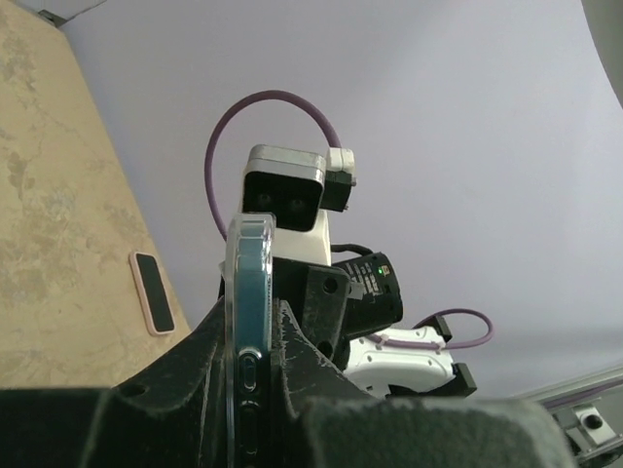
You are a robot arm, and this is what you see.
[request] Depth order question: does the spot at (321, 207) come after the spot at (512, 301) going away from the camera? Yes or no?
[reply] No
[request] Depth order question: does the spot at (212, 40) come after the spot at (5, 243) going away from the camera? Yes or no?
[reply] Yes
[request] depth of the spot at (274, 24)
[reply] 79.6 centimetres
[request] Report the depth value at the spot at (526, 390).
[reply] 81.0 centimetres
[request] What's the range from the camera to the spot at (440, 194)?
[reply] 80.3 centimetres
[request] How far do you reckon the spot at (212, 40) is from the spot at (512, 301)?
[reply] 75.8 centimetres
